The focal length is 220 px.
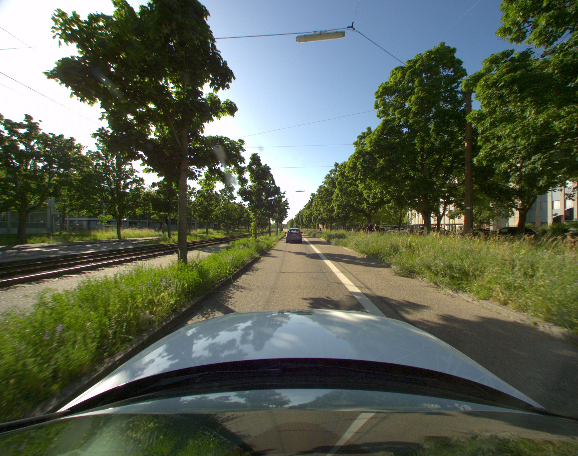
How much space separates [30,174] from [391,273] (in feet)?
123

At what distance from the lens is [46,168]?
21493mm

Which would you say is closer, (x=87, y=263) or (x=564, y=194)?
(x=87, y=263)

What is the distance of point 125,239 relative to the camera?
107ft

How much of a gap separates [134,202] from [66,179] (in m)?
11.4

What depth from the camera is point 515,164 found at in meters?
11.0

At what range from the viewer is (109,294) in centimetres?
330

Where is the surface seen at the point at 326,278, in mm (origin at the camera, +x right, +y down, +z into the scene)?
(1028, 1554, 6591)

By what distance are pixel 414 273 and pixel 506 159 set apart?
31.2 feet

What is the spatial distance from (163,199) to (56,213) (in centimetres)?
3218

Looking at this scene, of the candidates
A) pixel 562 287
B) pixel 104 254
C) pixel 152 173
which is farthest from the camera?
pixel 104 254

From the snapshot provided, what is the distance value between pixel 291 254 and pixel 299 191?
26.8 metres

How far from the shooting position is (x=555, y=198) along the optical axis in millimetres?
45583

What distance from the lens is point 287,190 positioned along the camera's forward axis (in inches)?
1492

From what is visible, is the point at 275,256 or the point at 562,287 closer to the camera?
the point at 562,287

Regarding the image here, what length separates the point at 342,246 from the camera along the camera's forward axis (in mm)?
16737

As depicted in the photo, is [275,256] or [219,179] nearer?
[219,179]

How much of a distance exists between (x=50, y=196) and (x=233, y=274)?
2841 cm

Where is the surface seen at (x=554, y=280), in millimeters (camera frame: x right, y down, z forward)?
(4659, 954, 3848)

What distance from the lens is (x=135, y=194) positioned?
36.4 meters

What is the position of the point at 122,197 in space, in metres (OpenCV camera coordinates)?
(-24.18, -4.16, 30.74)

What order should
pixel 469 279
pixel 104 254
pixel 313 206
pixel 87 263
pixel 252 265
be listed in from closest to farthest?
pixel 469 279 < pixel 252 265 < pixel 87 263 < pixel 104 254 < pixel 313 206

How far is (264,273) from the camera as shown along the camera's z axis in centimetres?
735
